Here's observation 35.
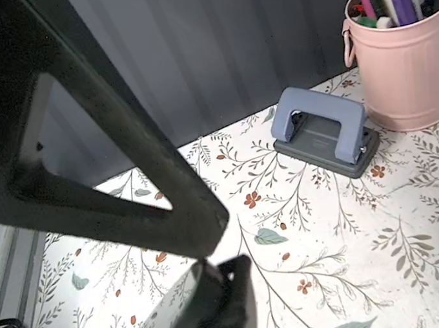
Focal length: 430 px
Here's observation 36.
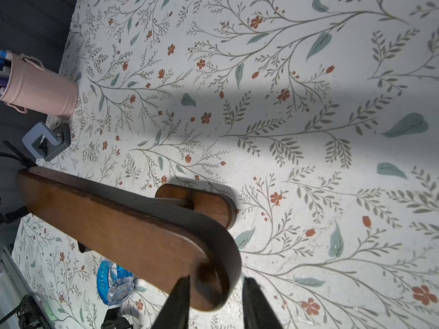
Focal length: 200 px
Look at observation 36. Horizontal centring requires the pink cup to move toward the right.
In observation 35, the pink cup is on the right.
